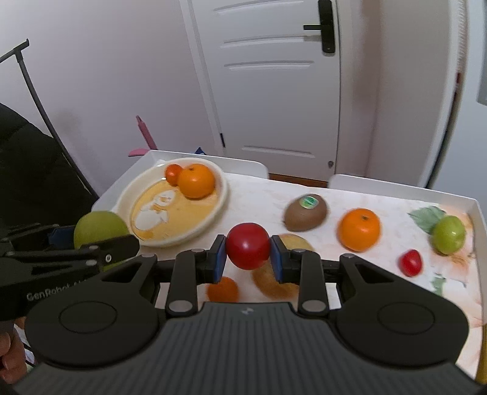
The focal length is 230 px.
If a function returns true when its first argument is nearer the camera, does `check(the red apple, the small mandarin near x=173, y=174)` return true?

Yes.

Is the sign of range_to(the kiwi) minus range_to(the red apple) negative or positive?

Positive.

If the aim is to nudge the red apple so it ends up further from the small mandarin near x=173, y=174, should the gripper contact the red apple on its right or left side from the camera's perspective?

Left.

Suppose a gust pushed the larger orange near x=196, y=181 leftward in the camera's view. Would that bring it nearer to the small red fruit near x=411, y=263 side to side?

No.

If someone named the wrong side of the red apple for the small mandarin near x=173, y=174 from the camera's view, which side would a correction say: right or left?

Left.

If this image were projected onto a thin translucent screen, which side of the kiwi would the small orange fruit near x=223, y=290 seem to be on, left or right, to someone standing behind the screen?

Right.

